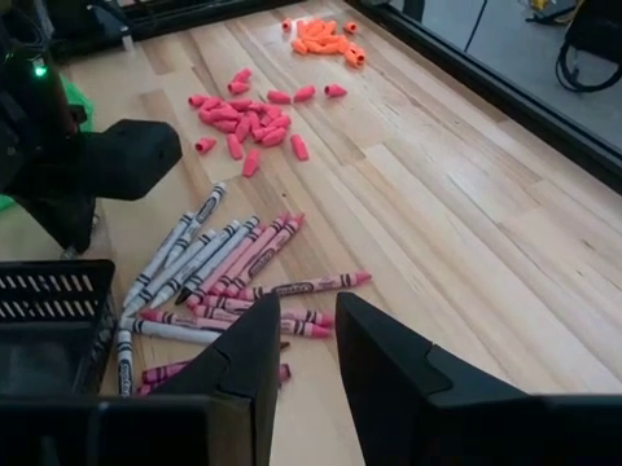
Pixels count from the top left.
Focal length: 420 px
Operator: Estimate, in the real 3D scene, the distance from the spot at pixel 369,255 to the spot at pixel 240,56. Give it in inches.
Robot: 12.9 in
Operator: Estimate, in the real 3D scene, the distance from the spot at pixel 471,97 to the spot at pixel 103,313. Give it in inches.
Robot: 16.0 in
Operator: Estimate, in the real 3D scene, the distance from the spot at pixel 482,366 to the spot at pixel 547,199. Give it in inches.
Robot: 6.6 in
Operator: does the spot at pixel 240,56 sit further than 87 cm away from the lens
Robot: no
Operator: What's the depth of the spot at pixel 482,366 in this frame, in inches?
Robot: 10.3 in
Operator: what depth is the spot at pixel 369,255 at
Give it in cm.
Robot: 31.5 cm
